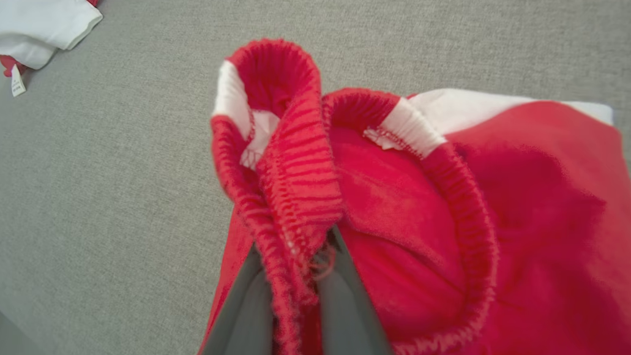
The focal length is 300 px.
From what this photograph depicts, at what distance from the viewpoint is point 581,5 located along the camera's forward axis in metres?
0.175

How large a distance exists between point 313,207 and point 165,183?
6.45 inches

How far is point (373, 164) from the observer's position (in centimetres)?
12.8

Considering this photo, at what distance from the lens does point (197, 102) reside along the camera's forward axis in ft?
0.718

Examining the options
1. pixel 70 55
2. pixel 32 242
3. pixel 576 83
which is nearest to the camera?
pixel 576 83

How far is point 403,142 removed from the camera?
0.127 metres

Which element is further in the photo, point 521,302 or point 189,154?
point 189,154

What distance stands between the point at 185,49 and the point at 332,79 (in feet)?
0.452

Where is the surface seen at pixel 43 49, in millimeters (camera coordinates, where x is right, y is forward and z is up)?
(-306, 301, 145)

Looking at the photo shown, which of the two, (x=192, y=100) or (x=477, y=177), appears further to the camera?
(x=192, y=100)

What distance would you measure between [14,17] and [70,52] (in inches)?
2.39

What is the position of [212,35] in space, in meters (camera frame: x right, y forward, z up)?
(-0.085, 0.241, 0.117)

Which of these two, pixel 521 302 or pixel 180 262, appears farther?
pixel 180 262

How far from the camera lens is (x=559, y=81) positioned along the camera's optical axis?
161 millimetres

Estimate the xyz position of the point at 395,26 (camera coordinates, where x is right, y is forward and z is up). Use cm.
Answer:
(5.1, 19.8, 9.7)

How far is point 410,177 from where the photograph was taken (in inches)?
5.15

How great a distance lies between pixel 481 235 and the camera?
0.403ft

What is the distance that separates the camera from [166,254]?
0.187 meters

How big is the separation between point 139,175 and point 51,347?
0.508 ft

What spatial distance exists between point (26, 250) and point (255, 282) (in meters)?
0.292

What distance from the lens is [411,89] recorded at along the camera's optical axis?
0.179m

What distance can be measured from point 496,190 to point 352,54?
0.395ft

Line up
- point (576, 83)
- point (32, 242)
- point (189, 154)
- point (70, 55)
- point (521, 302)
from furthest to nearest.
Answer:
point (70, 55)
point (32, 242)
point (189, 154)
point (576, 83)
point (521, 302)
